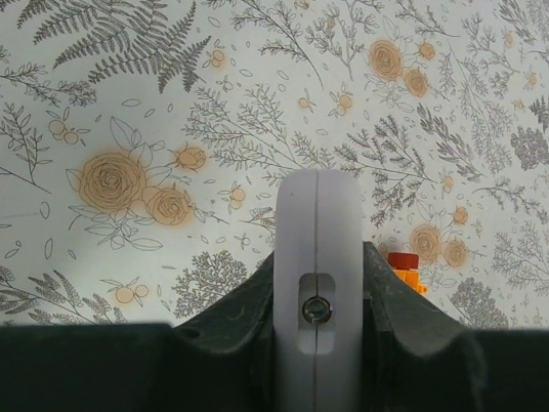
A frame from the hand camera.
The image puts the spot at (498, 57) at a depth of 0.469 m.
The estimated depth of the spot at (371, 164) from the camera is 0.397 m.
Comparing how far the spot at (192, 129) and the spot at (352, 255) are from the camera, the nearer is the spot at (352, 255).
The distance from the camera to the spot at (36, 55) is 0.306 m.
Measured in 3D, the distance from the spot at (36, 55) to the spot at (192, 129) is 0.107 m.
The distance from the spot at (337, 406) to the spot at (182, 177) is 0.273 m.
